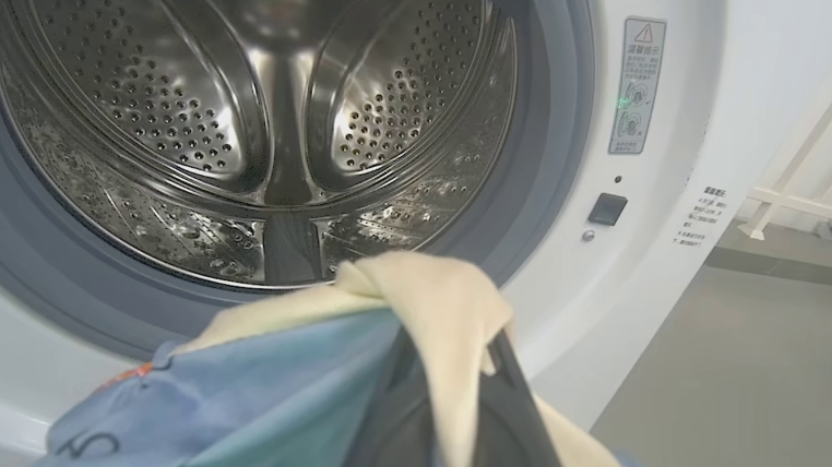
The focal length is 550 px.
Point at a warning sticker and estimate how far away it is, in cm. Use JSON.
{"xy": [643, 43], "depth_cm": 28.7}
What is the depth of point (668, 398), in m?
0.922
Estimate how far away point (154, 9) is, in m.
0.483
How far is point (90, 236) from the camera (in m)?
0.319
